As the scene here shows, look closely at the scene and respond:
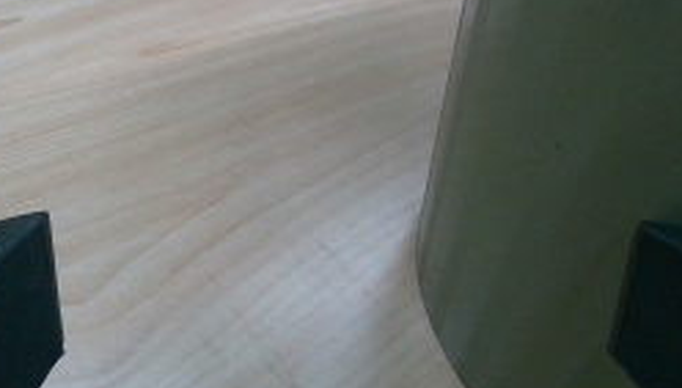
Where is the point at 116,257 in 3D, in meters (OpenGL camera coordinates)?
(-0.070, -0.020, -0.181)

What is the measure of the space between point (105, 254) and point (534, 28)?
139mm

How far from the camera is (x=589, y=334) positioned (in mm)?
113

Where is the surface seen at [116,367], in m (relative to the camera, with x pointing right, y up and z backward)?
(-0.061, -0.047, -0.156)

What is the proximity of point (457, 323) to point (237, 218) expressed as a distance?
79 mm

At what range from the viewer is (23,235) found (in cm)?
7.9

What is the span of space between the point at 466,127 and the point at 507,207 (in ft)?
0.08

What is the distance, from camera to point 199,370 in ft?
0.52

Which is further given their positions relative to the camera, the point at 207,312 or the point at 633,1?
the point at 207,312

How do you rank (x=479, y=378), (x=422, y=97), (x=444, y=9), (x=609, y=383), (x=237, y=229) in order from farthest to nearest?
(x=444, y=9) > (x=422, y=97) > (x=237, y=229) > (x=479, y=378) > (x=609, y=383)

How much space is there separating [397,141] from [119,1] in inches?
6.15

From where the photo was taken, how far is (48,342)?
0.09m

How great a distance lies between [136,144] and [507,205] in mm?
146

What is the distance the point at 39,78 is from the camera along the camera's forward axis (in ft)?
0.78

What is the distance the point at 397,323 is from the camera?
0.18 metres

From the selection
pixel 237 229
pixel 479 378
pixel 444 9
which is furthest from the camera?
pixel 444 9

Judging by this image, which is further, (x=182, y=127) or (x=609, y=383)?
(x=182, y=127)

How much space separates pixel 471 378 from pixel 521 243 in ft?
0.19

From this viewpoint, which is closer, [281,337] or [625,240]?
[625,240]

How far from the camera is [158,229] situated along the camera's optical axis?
0.624ft

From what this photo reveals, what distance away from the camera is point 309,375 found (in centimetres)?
16.3

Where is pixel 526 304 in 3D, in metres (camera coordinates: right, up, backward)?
(0.038, -0.023, -0.127)

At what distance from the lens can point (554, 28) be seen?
3.84 inches
